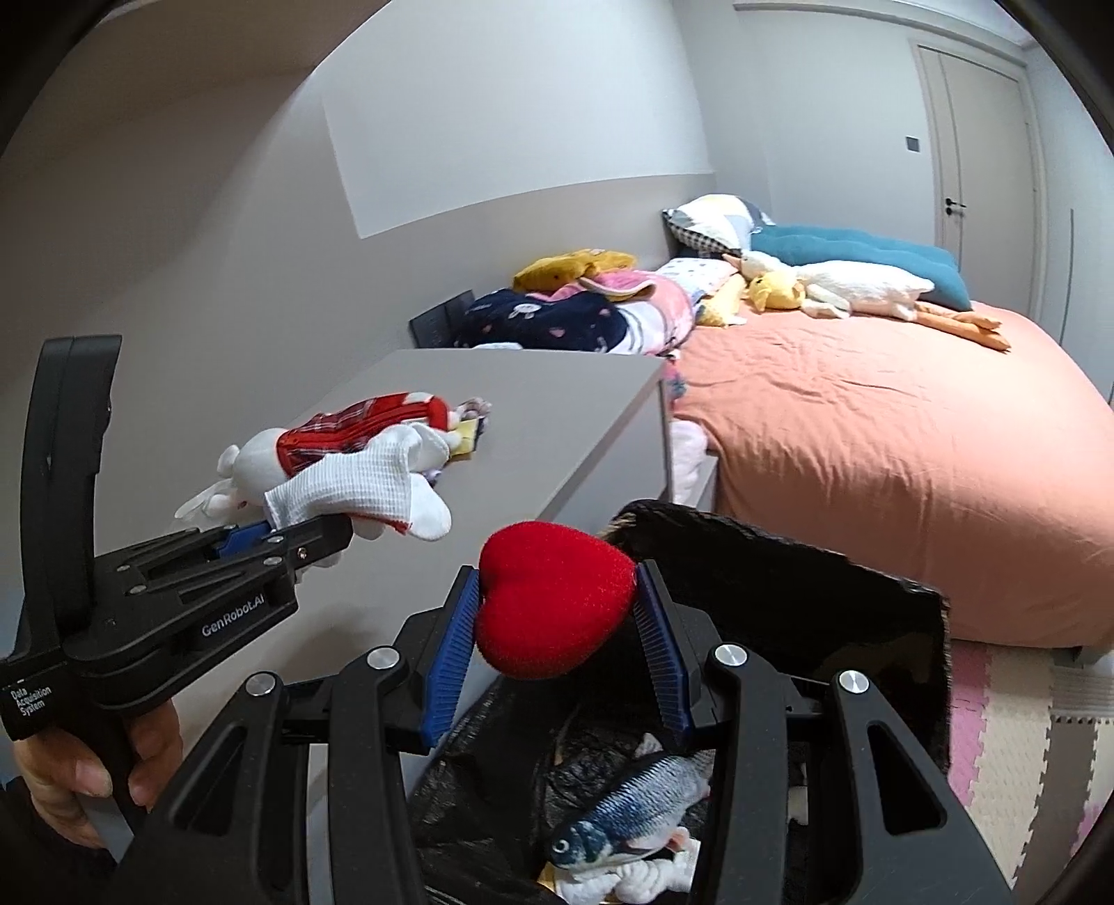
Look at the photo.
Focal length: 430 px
To get the red plush heart near [558, 589] sharp after focusing on the plush fish near [636, 818], would the focus have to move closer in? Answer: yes
To crop this photo so the red plush heart near [558, 589] stays in but the yellow plush near [775, 290] is cut off, which side should I trim from, left or right? Answer: right
Going by the picture, should the yellow plush near [775, 290] be shifted right or left to make it less off-centre? Answer: left
